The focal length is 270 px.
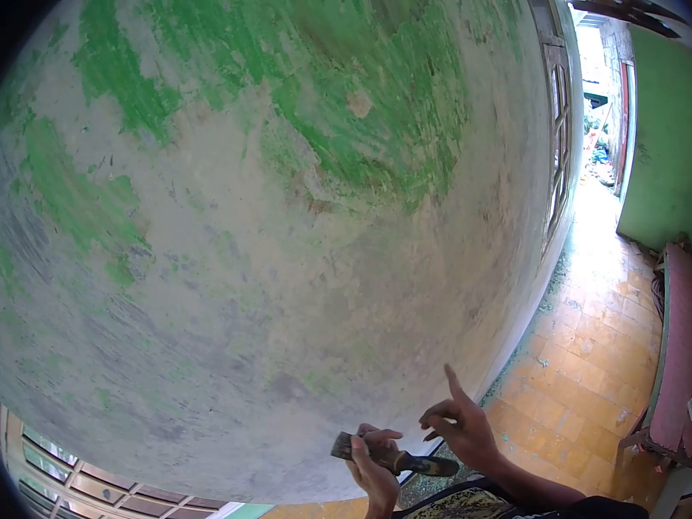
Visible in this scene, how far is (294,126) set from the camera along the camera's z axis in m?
0.182

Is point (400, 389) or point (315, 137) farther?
point (400, 389)

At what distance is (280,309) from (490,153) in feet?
1.325

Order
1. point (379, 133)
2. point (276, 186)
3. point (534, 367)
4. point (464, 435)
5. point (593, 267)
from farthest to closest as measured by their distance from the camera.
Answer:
1. point (593, 267)
2. point (534, 367)
3. point (464, 435)
4. point (379, 133)
5. point (276, 186)

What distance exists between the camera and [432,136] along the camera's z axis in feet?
0.915

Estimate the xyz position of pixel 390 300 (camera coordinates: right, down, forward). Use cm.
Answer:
(5.7, 5.3, 33.3)

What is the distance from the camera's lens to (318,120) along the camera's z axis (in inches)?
7.55

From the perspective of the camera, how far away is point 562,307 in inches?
62.75

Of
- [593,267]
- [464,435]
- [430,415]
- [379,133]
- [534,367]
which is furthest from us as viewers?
[593,267]

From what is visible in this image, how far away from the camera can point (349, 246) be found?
0.259m

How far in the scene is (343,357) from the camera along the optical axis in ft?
1.027

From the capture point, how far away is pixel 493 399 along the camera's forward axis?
4.550 ft

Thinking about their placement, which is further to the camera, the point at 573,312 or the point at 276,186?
the point at 573,312

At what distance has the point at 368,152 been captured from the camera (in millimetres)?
235

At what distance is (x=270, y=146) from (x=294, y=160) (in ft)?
0.078

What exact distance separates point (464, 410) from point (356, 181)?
31.0 centimetres

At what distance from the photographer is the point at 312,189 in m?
0.213

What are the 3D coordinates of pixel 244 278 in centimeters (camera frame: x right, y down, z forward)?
(-8.0, 1.4, 19.9)

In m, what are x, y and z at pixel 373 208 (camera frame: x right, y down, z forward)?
(0.027, -0.051, 0.261)

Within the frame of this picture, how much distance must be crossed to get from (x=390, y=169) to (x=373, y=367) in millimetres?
272

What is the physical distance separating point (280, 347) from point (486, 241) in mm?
434

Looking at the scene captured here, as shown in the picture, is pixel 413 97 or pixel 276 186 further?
pixel 413 97

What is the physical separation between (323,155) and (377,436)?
1.054ft
